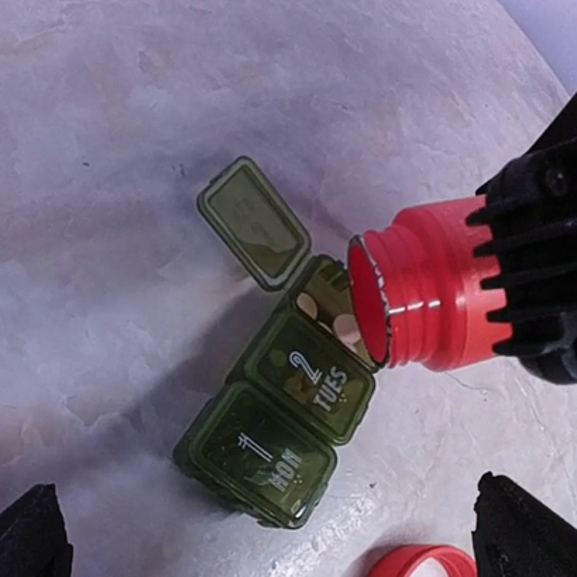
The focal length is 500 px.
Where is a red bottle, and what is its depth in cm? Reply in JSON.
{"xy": [430, 304], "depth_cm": 13.1}
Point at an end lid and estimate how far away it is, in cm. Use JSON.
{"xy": [254, 222], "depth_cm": 16.6}
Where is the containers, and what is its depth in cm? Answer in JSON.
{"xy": [284, 415], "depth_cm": 13.7}
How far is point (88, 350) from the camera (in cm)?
14.2
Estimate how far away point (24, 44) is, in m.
0.174
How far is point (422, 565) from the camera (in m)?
0.161
